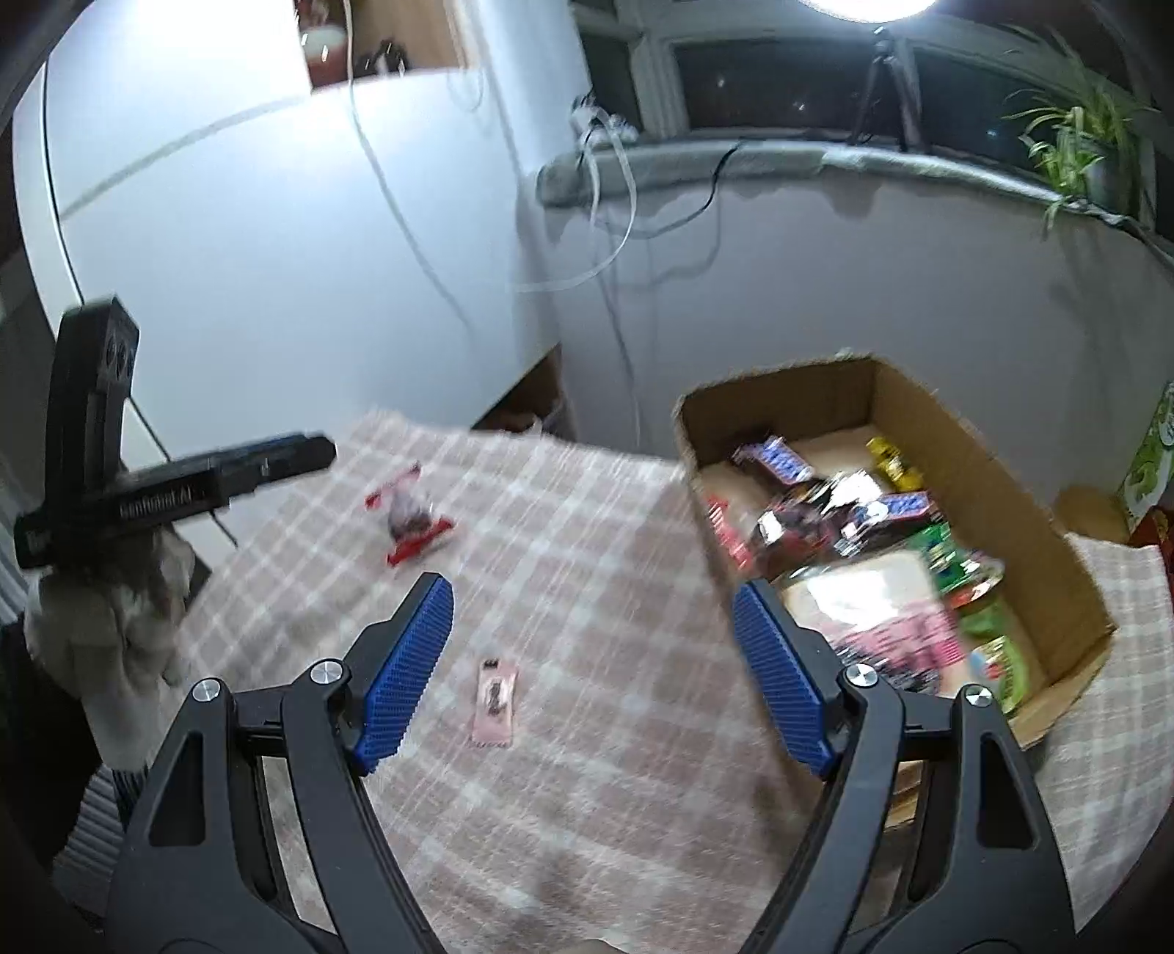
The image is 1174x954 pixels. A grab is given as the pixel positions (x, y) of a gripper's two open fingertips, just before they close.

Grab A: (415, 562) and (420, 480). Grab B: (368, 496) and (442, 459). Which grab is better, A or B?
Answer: A

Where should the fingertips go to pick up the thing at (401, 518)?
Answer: [[381, 543], [445, 499]]

